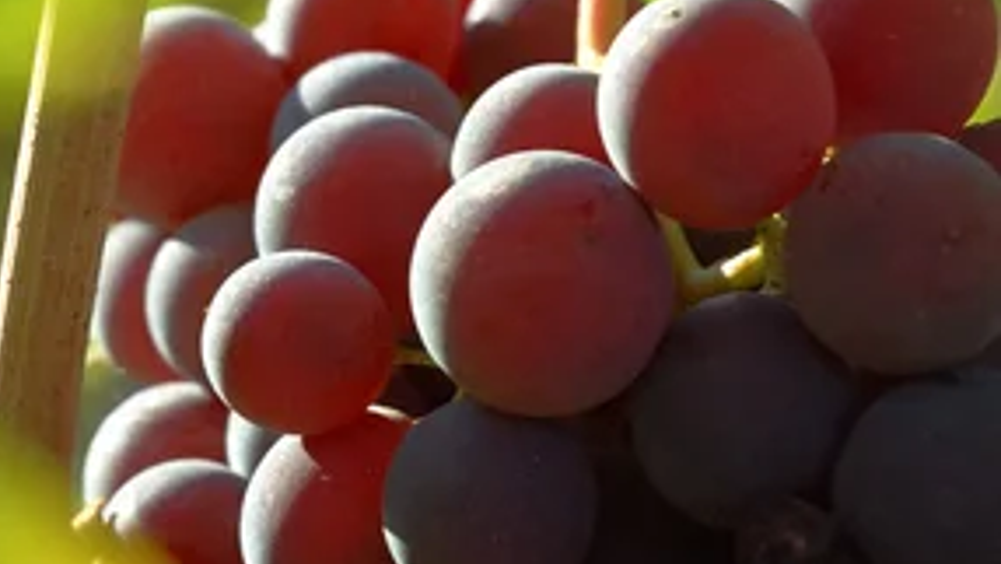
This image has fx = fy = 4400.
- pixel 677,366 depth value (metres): 0.277
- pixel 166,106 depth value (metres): 0.321
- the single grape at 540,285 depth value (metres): 0.272
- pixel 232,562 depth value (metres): 0.297
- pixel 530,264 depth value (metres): 0.272
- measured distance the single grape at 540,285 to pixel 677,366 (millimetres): 12
